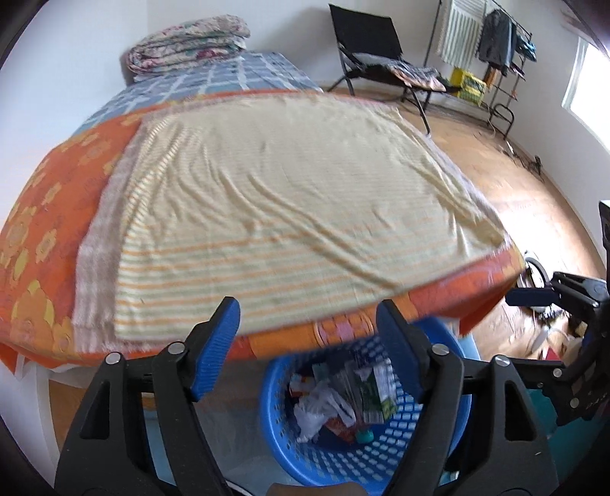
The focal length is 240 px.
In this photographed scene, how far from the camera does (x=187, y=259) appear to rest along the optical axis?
0.683 ft

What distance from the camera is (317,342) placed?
18.4cm

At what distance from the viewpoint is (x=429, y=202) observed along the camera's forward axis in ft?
1.01

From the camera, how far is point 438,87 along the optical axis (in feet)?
2.89

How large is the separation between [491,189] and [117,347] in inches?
60.70

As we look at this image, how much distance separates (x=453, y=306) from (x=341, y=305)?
0.458 ft

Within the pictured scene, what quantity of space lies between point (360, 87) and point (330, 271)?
80.32 inches

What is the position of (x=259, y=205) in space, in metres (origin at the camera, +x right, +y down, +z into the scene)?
(-0.052, -0.040, 0.257)

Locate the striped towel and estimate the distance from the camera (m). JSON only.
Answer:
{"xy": [285, 198], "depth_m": 0.267}

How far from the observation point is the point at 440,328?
0.818 ft

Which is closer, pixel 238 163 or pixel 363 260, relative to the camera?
pixel 363 260

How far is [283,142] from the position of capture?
34.7 centimetres

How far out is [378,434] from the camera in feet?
0.99

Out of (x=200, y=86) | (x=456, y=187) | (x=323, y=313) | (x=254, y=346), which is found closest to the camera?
(x=254, y=346)

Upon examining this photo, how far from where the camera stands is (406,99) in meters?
1.63

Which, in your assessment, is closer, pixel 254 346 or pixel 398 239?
pixel 254 346

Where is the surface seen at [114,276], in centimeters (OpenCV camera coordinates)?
(-19.7, 3.7, 18.0)

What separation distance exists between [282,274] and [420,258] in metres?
0.16
